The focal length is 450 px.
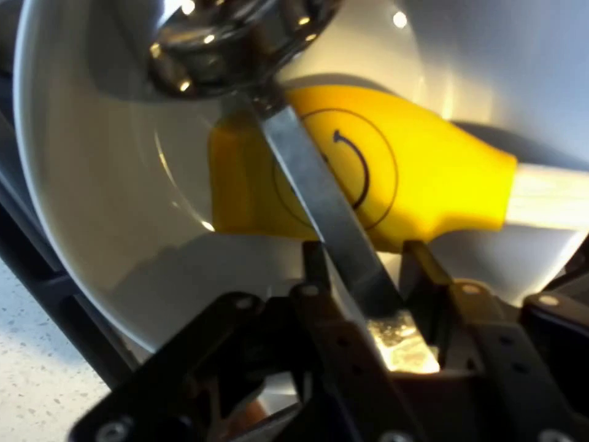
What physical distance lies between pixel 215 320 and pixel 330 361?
0.034m

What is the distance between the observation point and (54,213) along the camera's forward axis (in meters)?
0.127

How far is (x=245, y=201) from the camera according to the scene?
173mm

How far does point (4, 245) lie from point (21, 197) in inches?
1.10

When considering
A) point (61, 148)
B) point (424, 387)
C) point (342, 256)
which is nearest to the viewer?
point (424, 387)

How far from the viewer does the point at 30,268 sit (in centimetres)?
19.3

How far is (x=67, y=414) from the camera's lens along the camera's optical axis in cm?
27.7

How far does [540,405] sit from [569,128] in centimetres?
11.5

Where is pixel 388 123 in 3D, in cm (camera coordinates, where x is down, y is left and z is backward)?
(-3.4, -3.2, -15.8)

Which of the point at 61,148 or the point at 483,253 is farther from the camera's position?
the point at 483,253

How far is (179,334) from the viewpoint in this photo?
0.105m

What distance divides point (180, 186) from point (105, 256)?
0.055 meters

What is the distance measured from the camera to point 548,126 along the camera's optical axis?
164 mm

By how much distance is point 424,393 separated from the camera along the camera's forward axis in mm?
91

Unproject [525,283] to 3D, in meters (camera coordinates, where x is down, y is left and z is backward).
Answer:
(0.023, -0.084, -0.167)

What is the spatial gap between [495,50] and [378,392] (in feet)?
0.475

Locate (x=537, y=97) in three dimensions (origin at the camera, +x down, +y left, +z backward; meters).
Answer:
(-0.044, -0.087, -0.165)

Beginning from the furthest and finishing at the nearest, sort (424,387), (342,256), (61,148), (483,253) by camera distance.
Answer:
1. (483,253)
2. (342,256)
3. (61,148)
4. (424,387)

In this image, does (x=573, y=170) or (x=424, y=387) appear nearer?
(x=424, y=387)

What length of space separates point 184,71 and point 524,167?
0.118 m

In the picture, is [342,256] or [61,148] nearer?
[61,148]

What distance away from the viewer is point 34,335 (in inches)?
9.87

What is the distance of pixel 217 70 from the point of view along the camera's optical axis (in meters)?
0.142
